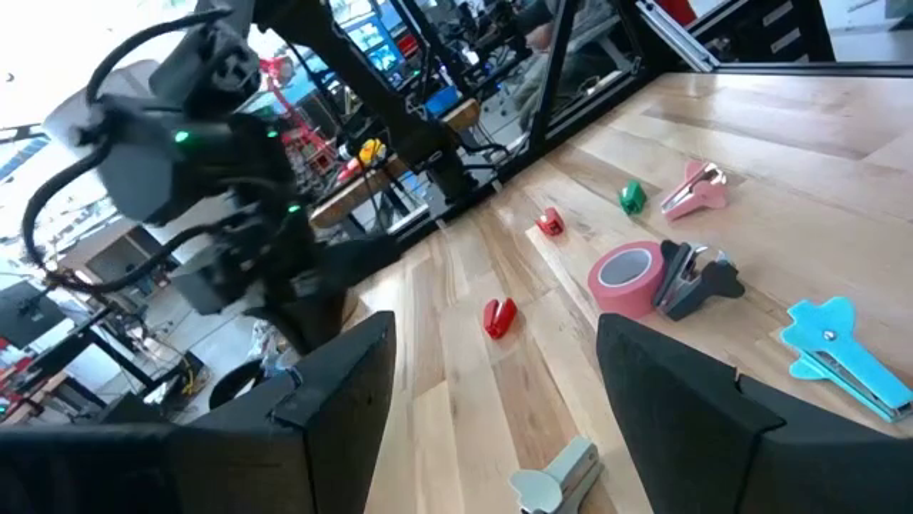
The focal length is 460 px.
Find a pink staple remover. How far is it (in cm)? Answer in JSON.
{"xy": [699, 193], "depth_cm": 38.1}
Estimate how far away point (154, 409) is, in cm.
349.3
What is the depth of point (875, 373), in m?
0.200
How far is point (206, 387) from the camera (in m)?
3.582
